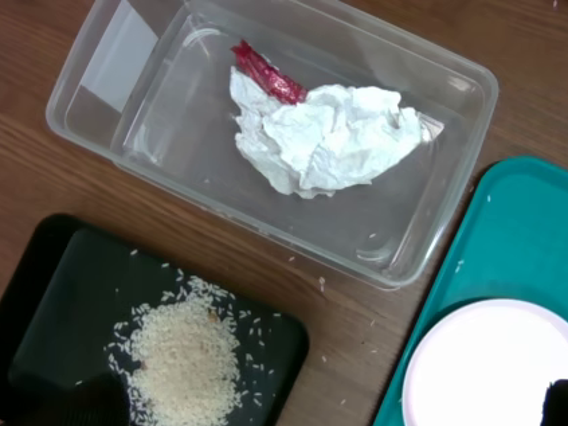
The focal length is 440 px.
Distance, please: fingertips to the white plate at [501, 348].
[a] 6.7 in [b] 3.2 in [c] 14.3 in
=> c
Give me the side offset to the black tray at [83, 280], measured from the fingertips.
[a] right 9.7 in [b] left 9.7 in
=> b
how much further does the gripper need to advance to be level with the black tray
[a] 11.5 in [b] 30.8 in [c] 7.0 in [d] 18.8 in
=> a
